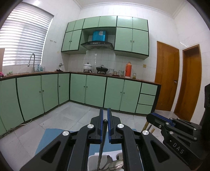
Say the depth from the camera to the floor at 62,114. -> 1.35 m, roughly.
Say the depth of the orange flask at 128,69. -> 1.57 m, roughly.
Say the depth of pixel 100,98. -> 1.77 m, roughly.
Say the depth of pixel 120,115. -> 1.62 m, roughly.
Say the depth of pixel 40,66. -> 1.33 m, roughly.
